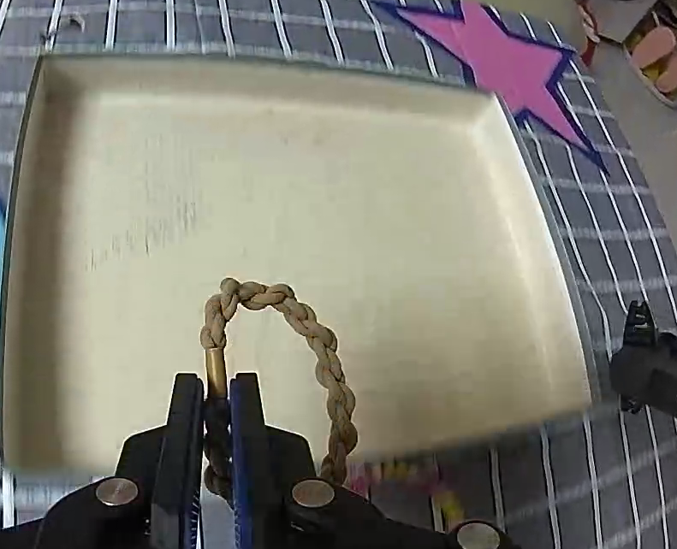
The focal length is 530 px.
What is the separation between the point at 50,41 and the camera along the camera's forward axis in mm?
274

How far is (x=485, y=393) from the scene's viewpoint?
277 millimetres

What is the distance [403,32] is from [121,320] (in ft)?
1.018

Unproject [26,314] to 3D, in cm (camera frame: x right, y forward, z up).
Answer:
(-13.3, 19.8, -1.8)

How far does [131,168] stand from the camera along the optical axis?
253 millimetres

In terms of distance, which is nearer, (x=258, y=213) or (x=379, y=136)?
(x=258, y=213)

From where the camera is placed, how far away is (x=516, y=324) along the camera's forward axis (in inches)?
12.02

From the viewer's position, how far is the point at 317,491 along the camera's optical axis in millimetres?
78

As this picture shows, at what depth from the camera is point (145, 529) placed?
69 mm

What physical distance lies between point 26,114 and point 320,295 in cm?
17.1

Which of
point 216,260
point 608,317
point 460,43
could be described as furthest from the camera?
point 460,43

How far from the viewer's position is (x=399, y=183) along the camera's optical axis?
1.030 ft

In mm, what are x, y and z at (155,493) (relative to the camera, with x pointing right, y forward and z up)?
(-27, 73, -34)

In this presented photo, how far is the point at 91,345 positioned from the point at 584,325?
0.263 m

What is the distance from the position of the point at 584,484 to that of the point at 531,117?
0.281 meters

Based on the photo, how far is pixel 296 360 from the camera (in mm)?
245

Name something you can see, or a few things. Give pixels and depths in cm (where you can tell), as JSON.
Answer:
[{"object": "braided bracelet", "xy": [299, 345]}, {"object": "cream tray", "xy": [538, 217], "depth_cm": 31.3}]
